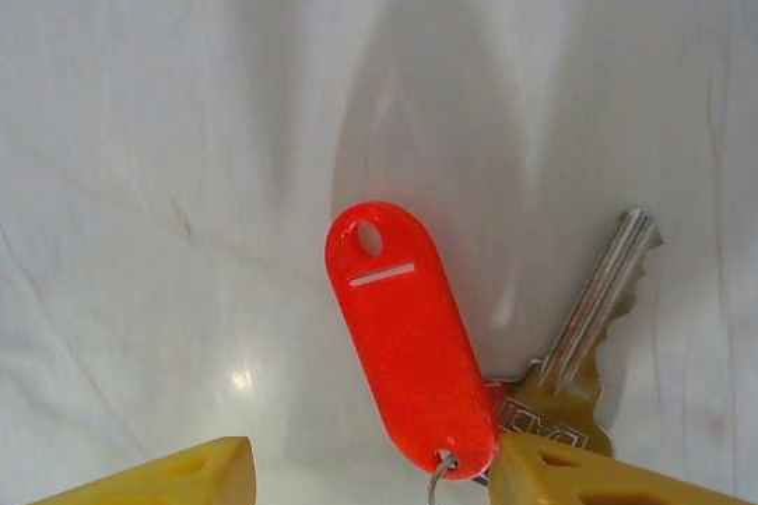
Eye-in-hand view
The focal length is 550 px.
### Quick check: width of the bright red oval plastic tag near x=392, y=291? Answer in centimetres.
1.8 centimetres.

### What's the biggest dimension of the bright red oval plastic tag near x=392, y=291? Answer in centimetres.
4.9 centimetres.

